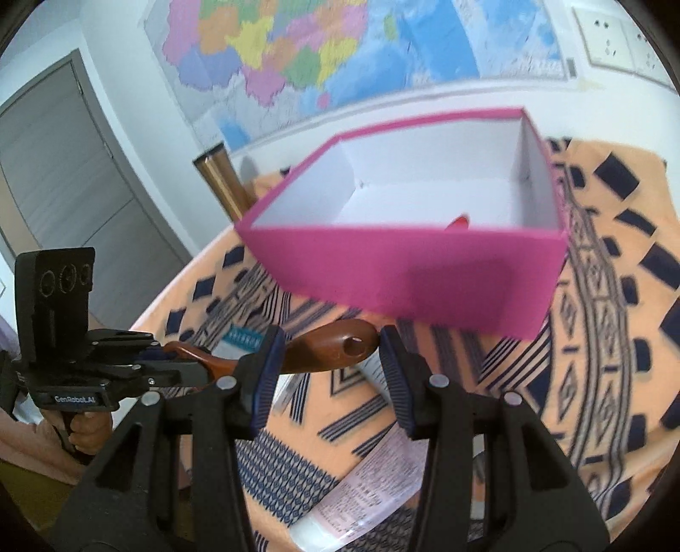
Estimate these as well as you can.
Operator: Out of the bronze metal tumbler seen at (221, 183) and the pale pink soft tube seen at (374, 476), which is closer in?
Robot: pale pink soft tube
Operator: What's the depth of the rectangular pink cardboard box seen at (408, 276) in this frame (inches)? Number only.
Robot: 6.9
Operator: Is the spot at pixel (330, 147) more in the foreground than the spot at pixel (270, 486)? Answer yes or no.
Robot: No
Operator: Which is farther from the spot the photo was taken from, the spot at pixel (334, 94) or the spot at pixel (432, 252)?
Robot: spot at pixel (334, 94)
